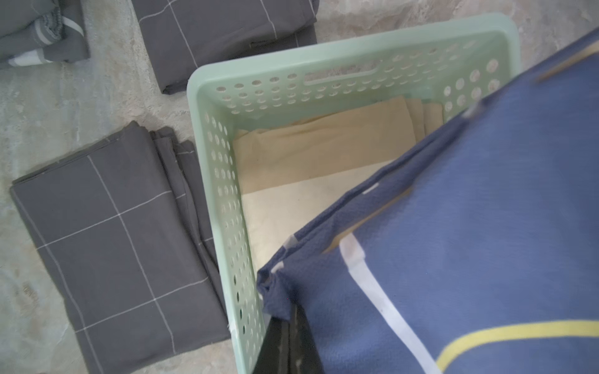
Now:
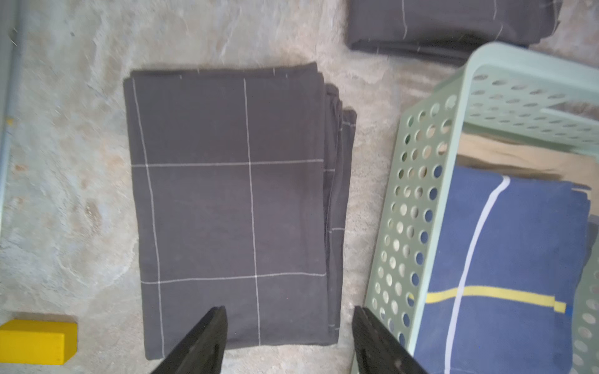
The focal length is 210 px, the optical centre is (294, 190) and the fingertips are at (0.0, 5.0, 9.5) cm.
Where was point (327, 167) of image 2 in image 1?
[177, 194]
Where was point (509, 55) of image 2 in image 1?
[220, 70]
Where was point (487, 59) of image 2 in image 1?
[201, 80]
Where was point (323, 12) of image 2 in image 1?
[139, 75]
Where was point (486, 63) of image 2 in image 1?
[203, 83]
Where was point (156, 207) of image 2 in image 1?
[64, 273]
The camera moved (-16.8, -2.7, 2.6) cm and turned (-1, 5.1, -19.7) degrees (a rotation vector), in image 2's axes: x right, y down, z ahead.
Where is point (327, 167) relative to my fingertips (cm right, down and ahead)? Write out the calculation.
In image 1: (177, 194)
Lens distortion: small
Without the rotation = (177, 194) rotated by (1, -5.1, 19.7) degrees = (158, 145)
Parallax in x = 158 − 327 = -169 px
Pixels from centre = 158 − 294 = -136 px
Depth = (focal length × move right − pixels from centre × move ahead) / parallax = (210 × (-16.8) − (-136) × 2.6) / (-169) = (-3528 − (-353.6)) / (-169) = -3174.4 / (-169) = 18.8 cm
Right of the camera = (x − centre x) × depth / focal length = (327 − 294) × 18.8 / 210 = 3.0 cm
Down from the camera = (y − centre y) × depth / focal length = (167 − 190) × 18.8 / 210 = -2.1 cm
Offset = (right, down, depth) − fingertips = (3.0, -2.1, 18.8) − (0.0, 5.0, 9.5) = (3.0, -7.1, 9.3) cm
Between the fingers? no
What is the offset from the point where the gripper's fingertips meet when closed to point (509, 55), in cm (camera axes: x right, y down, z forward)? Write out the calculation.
In image 1: (220, 70)
Lens distortion: small
Without the rotation = (220, 70) rotated by (1, -5.1, 19.7) degrees = (246, 40)
Parallax in x = 246 − 509 = -263 px
Pixels from centre = 246 − 294 = -48 px
Depth = (focal length × move right − pixels from centre × move ahead) / parallax = (210 × (-16.8) − (-48) × 2.6) / (-263) = (-3528 − (-124.8)) / (-263) = -3403.2 / (-263) = 12.9 cm
Right of the camera ≈ 13.3 cm
Down from the camera ≈ -7.8 cm
Offset = (right, down, depth) − fingertips = (13.3, -7.8, 12.9) − (0.0, 5.0, 9.5) = (13.3, -12.8, 3.4) cm
Between the fingers? no
